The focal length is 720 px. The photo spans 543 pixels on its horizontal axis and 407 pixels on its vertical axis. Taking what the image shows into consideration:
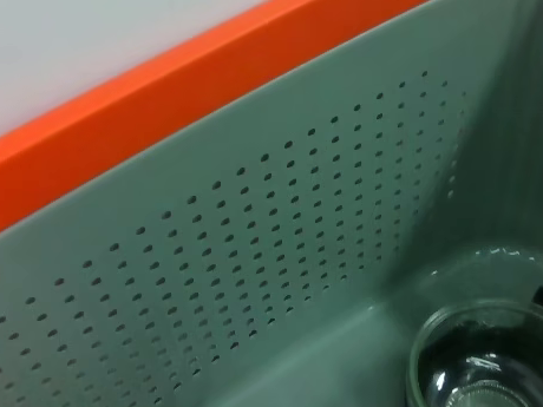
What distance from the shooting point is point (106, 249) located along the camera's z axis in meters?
0.23

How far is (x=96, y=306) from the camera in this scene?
0.800 feet

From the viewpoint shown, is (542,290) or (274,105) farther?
(542,290)

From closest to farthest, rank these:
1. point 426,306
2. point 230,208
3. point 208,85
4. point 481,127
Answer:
point 208,85 < point 230,208 < point 481,127 < point 426,306

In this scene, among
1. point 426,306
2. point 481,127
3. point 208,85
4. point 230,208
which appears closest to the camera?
point 208,85

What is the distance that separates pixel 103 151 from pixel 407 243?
18.7 cm

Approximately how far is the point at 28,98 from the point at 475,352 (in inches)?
8.87

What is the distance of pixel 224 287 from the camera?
28.4 cm

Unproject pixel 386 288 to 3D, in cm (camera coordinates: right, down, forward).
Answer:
(5.9, 4.3, 36.8)

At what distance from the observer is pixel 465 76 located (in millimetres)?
286

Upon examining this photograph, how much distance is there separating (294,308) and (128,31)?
0.17 m

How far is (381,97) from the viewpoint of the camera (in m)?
0.27

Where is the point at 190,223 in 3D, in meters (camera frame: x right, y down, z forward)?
(-0.028, 0.007, 0.248)

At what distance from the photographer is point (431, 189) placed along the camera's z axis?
1.082ft

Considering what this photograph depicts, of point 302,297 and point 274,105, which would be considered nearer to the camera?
point 274,105

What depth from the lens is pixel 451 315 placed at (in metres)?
0.32

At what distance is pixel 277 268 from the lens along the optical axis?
0.30m

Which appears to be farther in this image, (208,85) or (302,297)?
(302,297)

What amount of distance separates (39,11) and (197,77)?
48mm

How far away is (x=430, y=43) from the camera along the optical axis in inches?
10.32

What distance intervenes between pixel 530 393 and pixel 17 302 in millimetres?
218

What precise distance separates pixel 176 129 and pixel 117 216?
3.3 centimetres

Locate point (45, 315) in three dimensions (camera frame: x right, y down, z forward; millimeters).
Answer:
(-73, 36, 232)
